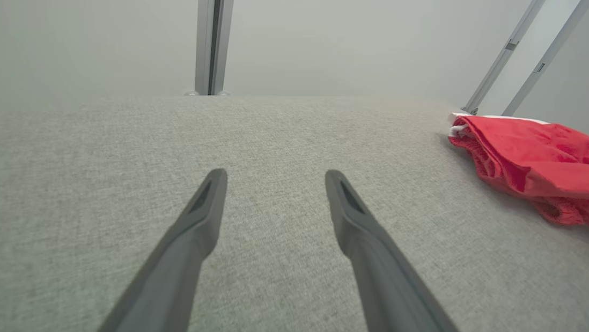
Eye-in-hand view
The depth at the grey post near (213, 32) is 522 mm.
The spot at pixel (151, 88) appears at a camera distance of 513 mm.
The image puts the spot at pixel (100, 66) at a depth of 450 mm.
By my estimate, the spot at pixel (413, 162) is 248 mm from the camera.
The depth of the spot at pixel (461, 156) is 286 mm.
